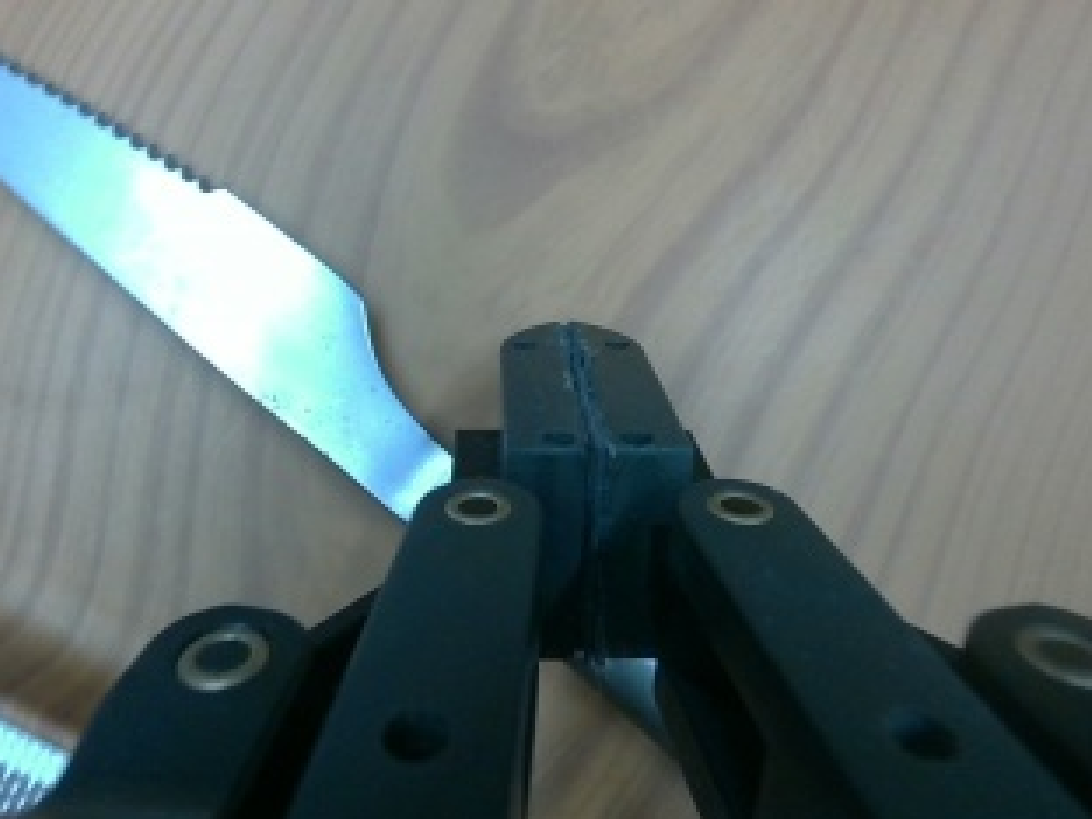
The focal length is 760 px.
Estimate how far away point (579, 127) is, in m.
0.116
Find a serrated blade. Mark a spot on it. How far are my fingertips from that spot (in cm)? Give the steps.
Where the fingertips would meet: pixel (544, 387), depth ≈ 10.8 cm
Serrated blade: pixel (204, 264), depth ≈ 11.2 cm
Ahead = object depth − fingertip depth = 11.2 − 10.8 = 0.4 cm
Right of the fingertips ≈ -5.0 cm
Down from the fingertips ≈ -1.9 cm
Distance = √(ahead² + right² + down²) = √(0.4² + (-5.0)² + (-1.9)²) = 5.4 cm
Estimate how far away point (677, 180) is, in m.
0.116
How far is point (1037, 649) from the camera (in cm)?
6.0
